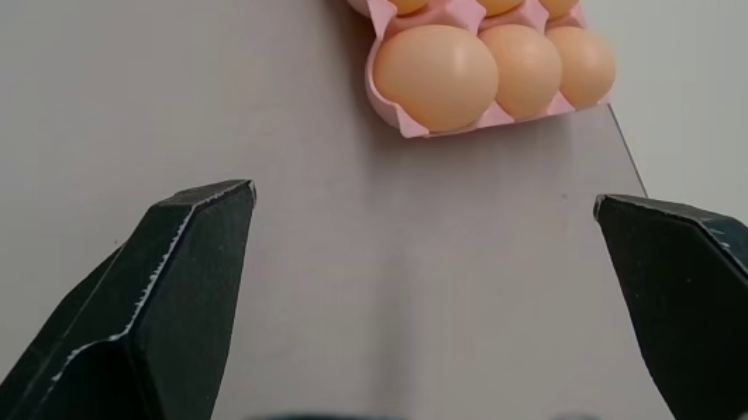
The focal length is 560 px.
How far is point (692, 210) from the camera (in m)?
0.077
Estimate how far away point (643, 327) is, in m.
0.088
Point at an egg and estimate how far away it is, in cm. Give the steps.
Position in the image: (434, 71)
Edge pixels: (391, 38), (486, 109)
Size in the image = √((486 - 391)² + (109 - 38)²) = 119 px
True size ≈ 4.3 cm
Depth = focal length × true size / size in the image = 560 × 4.3 / 119 = 20.2 cm
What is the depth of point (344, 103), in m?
0.218
